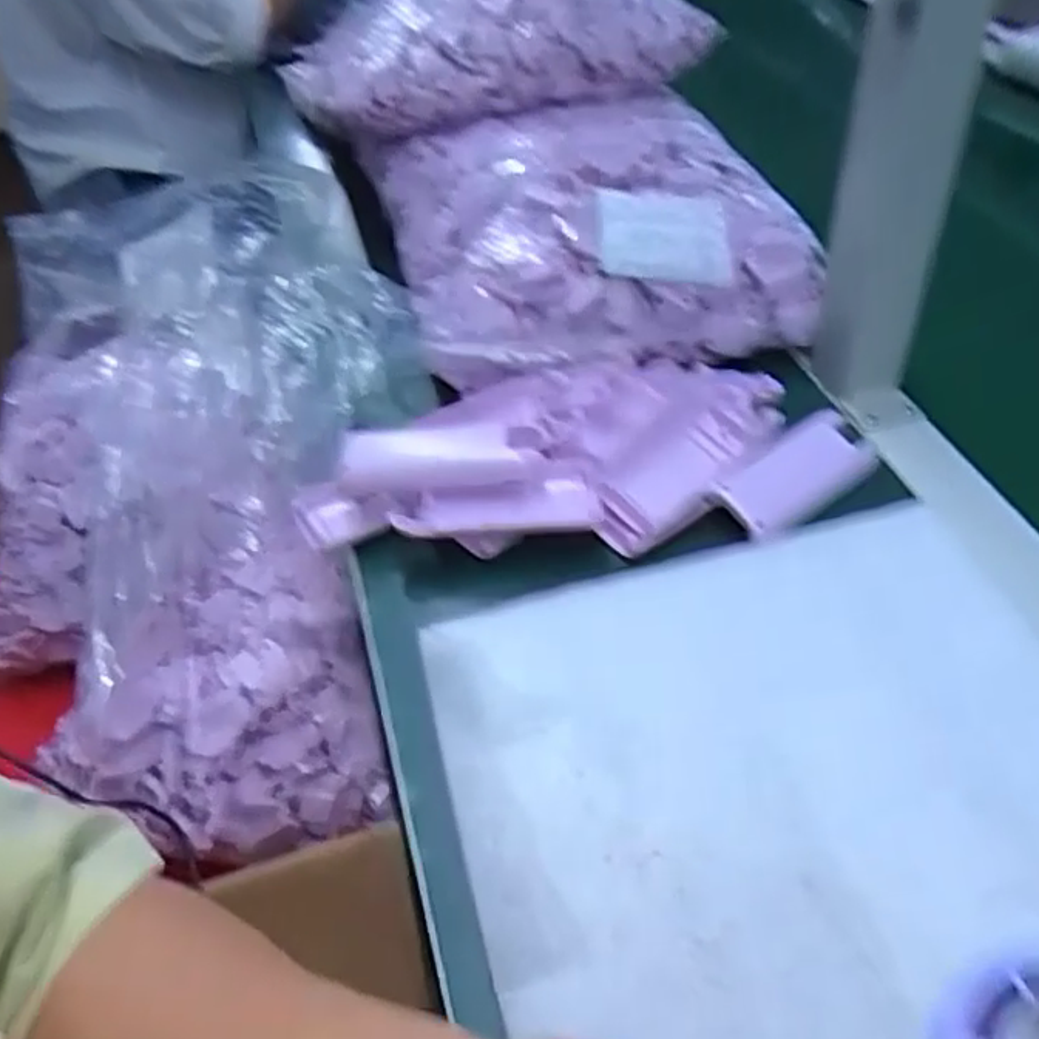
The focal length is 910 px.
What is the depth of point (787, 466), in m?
0.488
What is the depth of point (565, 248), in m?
0.585
